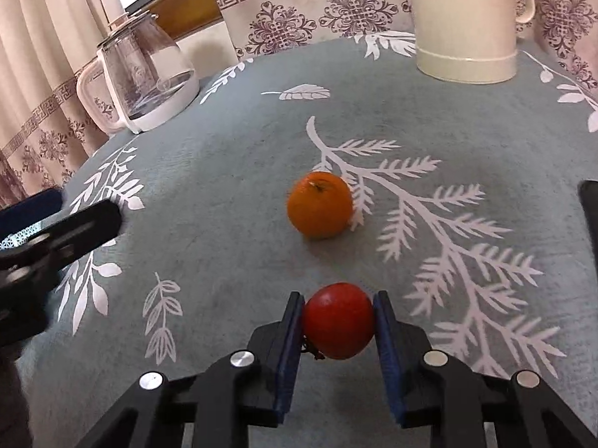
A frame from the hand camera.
Which is smaller in the real world: the small red tomato near (x=337, y=317) or the orange near (x=320, y=200)? Answer: the small red tomato
depth check: moving the orange near (x=320, y=200) to the small red tomato near (x=337, y=317), does it go closer to the camera or farther from it? Answer: closer
Going by the picture alone, is the small red tomato near (x=337, y=317) up or down from the orange near (x=320, y=200)? One word. Answer: down
